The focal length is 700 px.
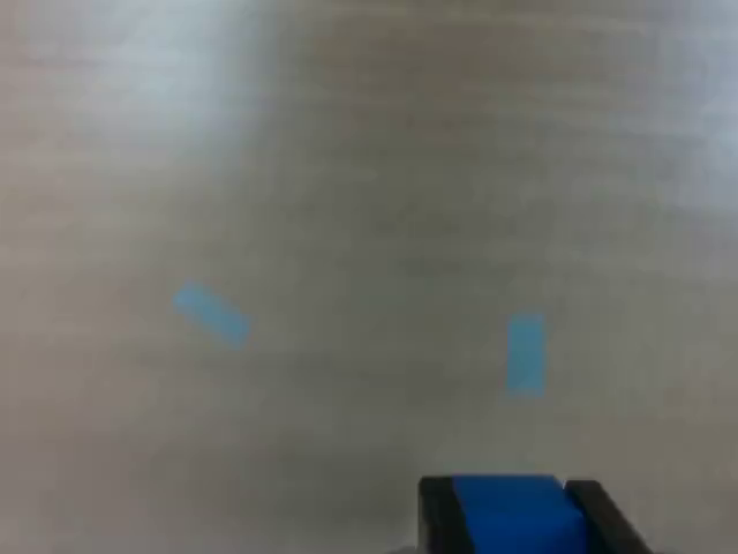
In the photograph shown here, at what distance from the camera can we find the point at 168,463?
21.6 cm

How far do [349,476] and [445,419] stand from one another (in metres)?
0.034

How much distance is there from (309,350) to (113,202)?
7.0cm

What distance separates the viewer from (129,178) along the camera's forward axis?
7.93 inches

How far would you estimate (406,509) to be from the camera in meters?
0.218

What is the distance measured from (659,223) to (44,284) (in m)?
0.178

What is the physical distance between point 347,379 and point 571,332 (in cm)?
6.8

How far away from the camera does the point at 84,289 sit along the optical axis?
207mm

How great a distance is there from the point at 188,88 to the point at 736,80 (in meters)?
0.151

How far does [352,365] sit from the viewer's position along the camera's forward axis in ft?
0.690

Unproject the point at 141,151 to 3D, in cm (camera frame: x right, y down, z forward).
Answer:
(-6.4, -3.6, 20.0)

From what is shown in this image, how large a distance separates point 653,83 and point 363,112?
0.080m

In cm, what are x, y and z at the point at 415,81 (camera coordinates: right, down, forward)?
(1.3, -5.5, 19.7)

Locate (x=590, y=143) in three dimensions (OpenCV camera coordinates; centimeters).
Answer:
(6.3, -3.8, 19.9)

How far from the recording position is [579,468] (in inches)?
8.48

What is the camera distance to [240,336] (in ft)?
0.685

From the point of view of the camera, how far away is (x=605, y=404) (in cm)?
21.2

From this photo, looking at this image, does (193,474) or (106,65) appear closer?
(106,65)

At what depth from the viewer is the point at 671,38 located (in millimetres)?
195
